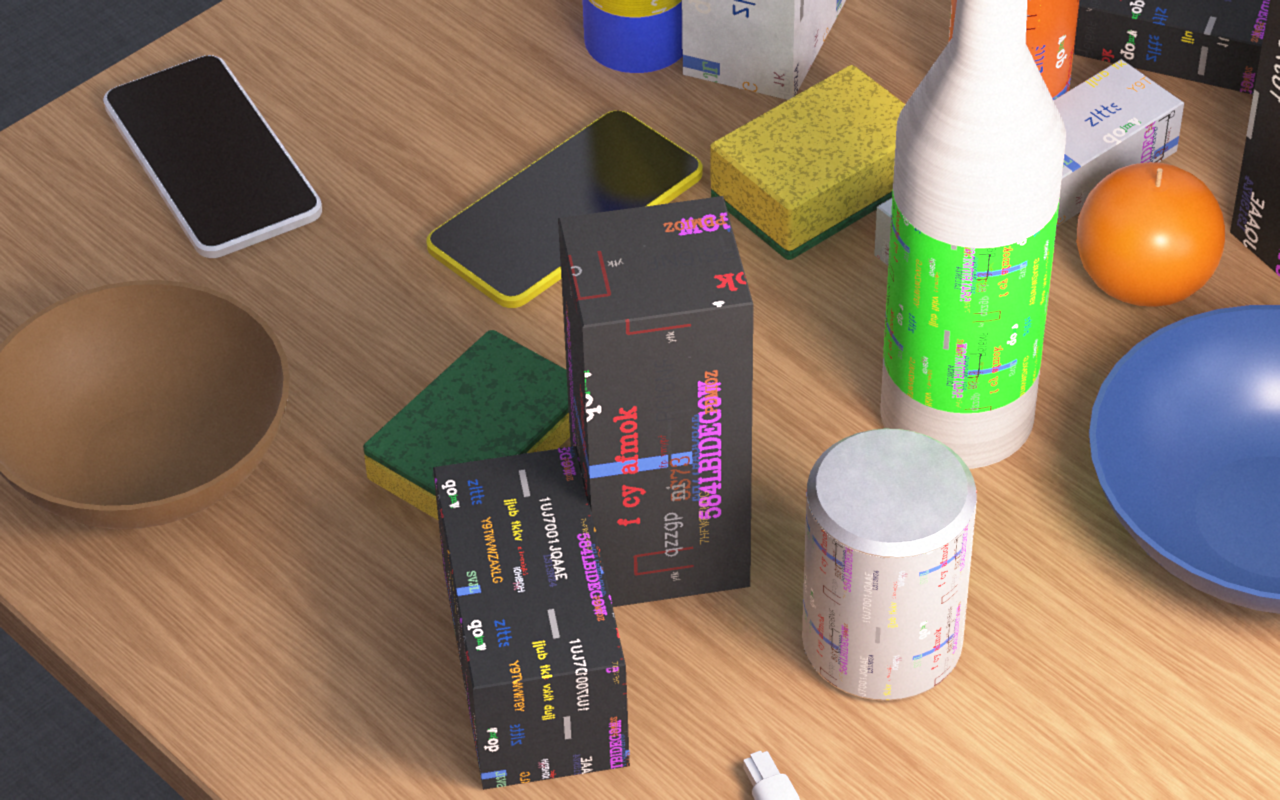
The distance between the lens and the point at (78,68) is 9.7 feet.
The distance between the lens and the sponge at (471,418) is 4.8 feet.
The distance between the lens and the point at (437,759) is 4.4 feet.
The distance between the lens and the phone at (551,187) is 5.2 feet.
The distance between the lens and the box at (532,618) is 4.3 feet.
